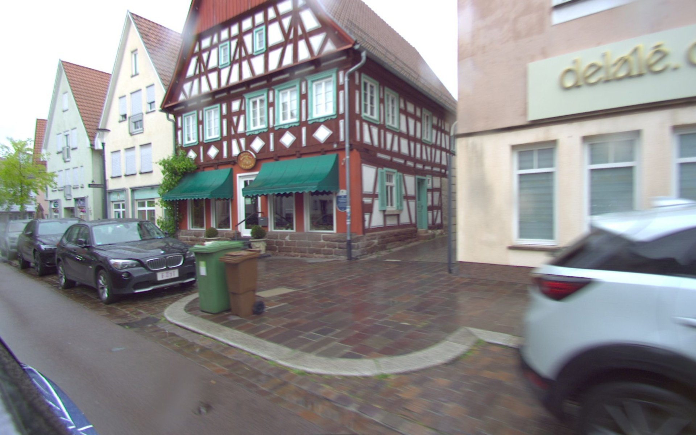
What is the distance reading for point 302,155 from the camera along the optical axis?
1163cm

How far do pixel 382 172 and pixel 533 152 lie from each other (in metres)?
5.60

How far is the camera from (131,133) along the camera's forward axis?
63.7ft

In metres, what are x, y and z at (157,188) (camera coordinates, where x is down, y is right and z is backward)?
(-1.35, -9.22, -17.96)

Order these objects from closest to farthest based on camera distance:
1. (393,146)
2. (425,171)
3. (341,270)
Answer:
(341,270) < (393,146) < (425,171)

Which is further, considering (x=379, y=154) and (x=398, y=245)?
(x=398, y=245)

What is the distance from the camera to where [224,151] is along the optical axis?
13.7m

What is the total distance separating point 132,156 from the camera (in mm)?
19459

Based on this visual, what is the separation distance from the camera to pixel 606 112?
5827 millimetres

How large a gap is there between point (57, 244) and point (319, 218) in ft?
28.8

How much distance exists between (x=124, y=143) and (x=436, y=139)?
648 inches

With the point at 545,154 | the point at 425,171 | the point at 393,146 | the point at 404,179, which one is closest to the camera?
the point at 545,154

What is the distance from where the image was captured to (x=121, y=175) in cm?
2005

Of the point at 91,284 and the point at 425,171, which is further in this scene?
the point at 425,171

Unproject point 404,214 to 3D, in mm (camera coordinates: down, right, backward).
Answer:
(-47, 2272, -13267)

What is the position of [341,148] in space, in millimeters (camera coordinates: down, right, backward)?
(-1965, -42, -10750)

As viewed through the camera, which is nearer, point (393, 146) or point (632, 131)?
point (632, 131)

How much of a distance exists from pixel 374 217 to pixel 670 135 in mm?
7268

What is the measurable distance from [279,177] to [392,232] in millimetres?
4167

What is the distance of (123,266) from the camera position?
6.47 metres

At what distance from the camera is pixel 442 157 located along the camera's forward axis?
663 inches

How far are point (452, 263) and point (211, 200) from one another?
10.2 metres

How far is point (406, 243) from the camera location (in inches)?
518
